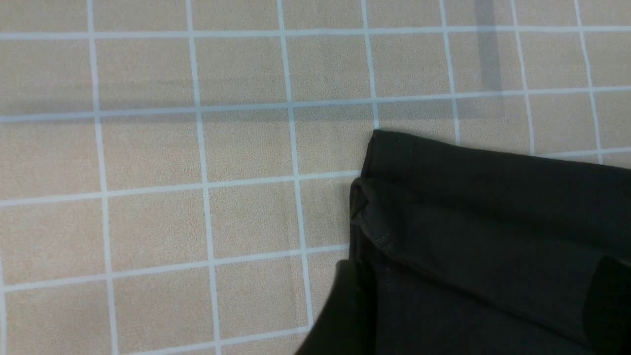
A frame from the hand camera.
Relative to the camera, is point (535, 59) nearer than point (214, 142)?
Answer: nope
